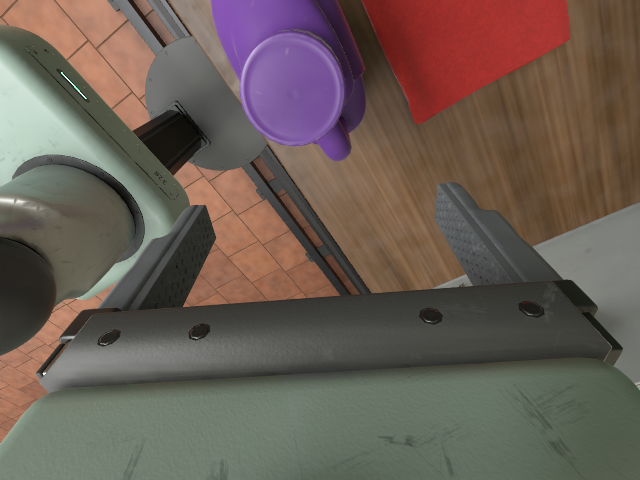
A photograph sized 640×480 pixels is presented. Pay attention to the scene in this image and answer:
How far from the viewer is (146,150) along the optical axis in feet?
1.522

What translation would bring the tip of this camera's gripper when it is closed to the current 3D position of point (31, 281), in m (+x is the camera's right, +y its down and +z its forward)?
(-0.265, 0.052, 0.139)

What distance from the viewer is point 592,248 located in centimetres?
63.9

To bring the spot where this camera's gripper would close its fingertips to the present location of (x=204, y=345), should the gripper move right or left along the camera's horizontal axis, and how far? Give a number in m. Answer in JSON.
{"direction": "left", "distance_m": 0.025}

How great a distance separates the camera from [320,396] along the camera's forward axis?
0.056 metres

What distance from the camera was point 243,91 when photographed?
17.3 centimetres

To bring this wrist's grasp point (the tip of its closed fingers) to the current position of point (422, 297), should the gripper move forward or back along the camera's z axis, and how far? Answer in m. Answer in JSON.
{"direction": "back", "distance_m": 0.088}

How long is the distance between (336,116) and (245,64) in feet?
0.174

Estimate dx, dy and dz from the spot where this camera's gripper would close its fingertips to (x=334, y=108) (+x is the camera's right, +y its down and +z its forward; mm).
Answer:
(7, -57, 15)

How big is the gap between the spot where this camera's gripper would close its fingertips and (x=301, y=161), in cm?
34.4

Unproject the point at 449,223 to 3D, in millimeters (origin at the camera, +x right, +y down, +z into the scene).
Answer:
(55, -7, 141)

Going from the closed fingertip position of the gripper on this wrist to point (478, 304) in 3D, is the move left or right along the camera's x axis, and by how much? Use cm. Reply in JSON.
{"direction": "right", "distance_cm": 3.4}

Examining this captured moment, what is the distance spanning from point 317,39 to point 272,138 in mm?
54

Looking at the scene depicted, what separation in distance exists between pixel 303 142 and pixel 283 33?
0.175 feet

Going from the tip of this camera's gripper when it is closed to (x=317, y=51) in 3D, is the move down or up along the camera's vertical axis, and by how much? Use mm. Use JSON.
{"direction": "up", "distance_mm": 80}

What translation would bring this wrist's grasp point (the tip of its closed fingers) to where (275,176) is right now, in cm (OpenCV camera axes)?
(-19.4, -26.1, 126.6)

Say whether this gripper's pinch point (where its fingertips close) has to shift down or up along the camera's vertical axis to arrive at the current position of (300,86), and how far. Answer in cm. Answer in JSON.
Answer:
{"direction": "up", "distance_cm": 6.6}

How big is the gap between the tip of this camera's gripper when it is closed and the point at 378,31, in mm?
339

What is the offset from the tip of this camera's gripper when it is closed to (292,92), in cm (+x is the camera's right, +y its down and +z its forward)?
(-1.5, -6.4, 1.0)

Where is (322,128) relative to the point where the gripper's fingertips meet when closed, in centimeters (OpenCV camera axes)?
(0.1, -4.8, 2.0)
